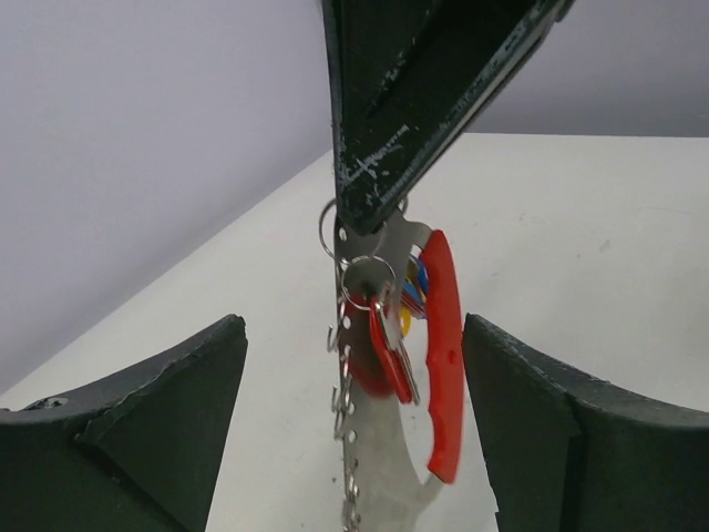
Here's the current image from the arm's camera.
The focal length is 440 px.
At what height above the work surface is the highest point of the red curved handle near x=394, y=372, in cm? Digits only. 18.6
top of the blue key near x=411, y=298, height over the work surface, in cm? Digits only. 18.5
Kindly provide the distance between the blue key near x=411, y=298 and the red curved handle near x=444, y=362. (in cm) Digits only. 2.8
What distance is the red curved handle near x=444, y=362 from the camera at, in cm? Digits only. 16.4
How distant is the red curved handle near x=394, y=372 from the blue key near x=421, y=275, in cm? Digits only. 3.6
